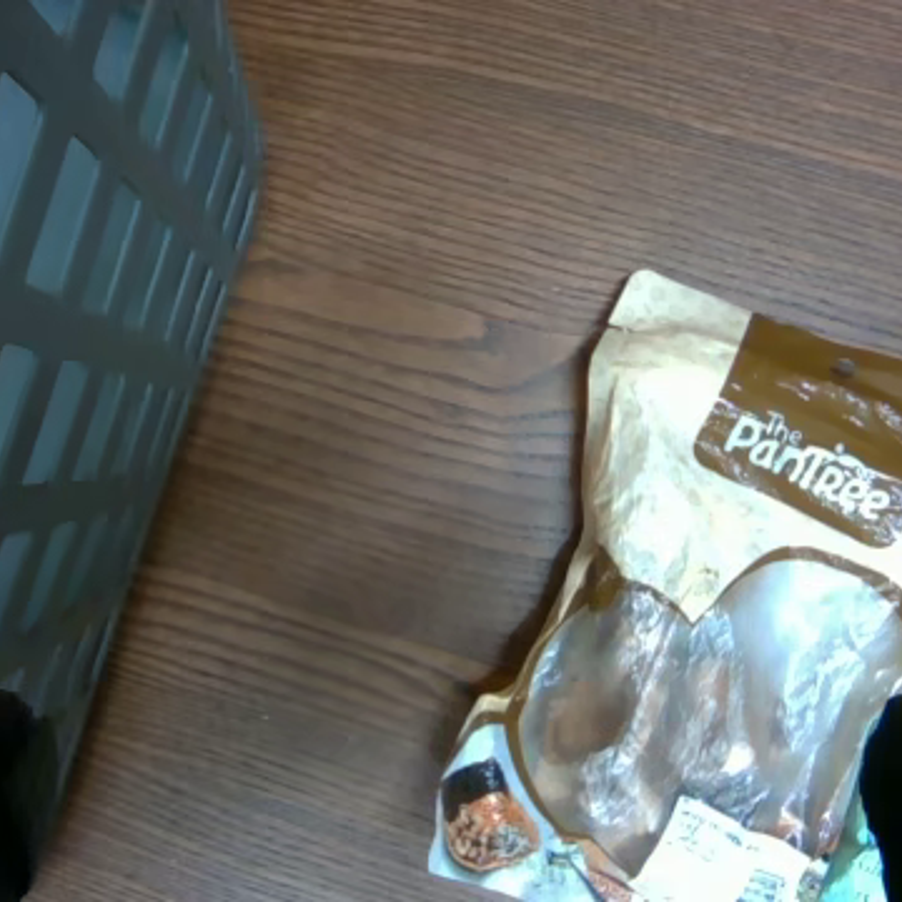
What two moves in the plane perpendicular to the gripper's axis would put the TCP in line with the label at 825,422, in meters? To line the gripper up with the label at 825,422 in its own frame, it should move 0.128 meters to the right and 0.034 meters down.
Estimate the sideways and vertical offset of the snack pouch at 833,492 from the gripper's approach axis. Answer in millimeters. To center the snack pouch at 833,492 on the tool axis, the gripper moves 129 millimeters to the right and 53 millimeters down.
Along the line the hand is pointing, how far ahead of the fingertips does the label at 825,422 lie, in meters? I'd say 0.169 meters.
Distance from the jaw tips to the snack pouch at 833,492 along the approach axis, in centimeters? About 15.7 centimeters, forward only.
